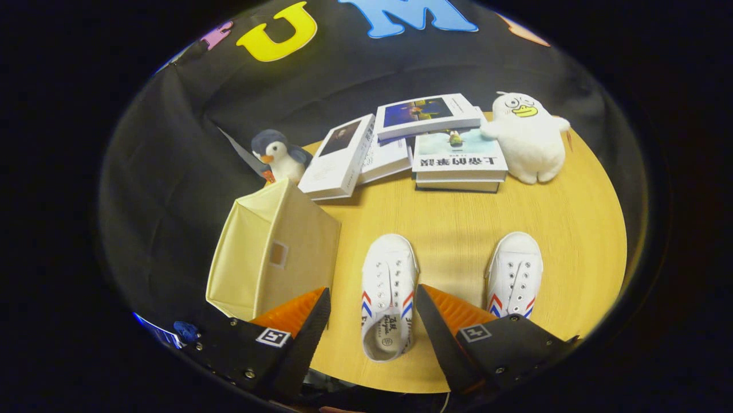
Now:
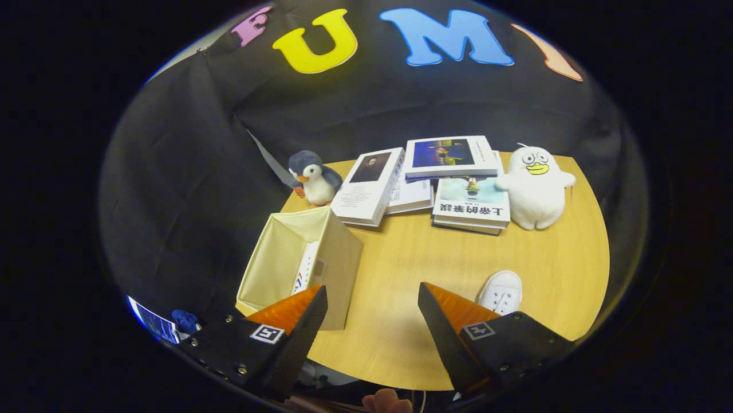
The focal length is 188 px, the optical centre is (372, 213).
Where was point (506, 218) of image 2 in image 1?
[503, 167]
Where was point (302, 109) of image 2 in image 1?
[268, 97]
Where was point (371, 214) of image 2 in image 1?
[340, 182]
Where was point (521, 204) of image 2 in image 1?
[516, 151]
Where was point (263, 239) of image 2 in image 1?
[228, 228]
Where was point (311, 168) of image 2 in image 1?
[274, 146]
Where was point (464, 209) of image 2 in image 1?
[449, 161]
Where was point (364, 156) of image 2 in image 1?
[334, 130]
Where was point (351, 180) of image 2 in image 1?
[321, 154]
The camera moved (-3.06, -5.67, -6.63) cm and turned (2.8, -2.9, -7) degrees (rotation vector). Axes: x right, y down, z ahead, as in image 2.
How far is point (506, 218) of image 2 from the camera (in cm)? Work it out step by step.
Same point in image 1: (503, 167)
Lens distortion: too large to triangulate
Depth by eye ≈ 30.5 cm
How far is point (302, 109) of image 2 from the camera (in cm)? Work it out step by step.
Same point in image 1: (268, 97)
Lens distortion: too large to triangulate
Depth by eye ≈ 63.7 cm
